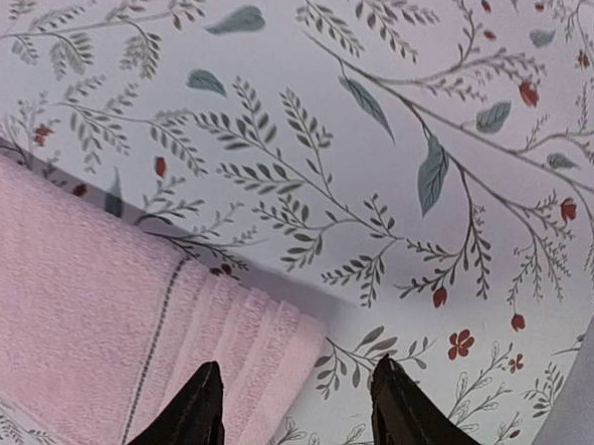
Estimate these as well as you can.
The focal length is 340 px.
Q1. Give the distance from the end effector fingertips to the pink towel near (x=93, y=319). Roughly is fine.
A1. ~125 mm.

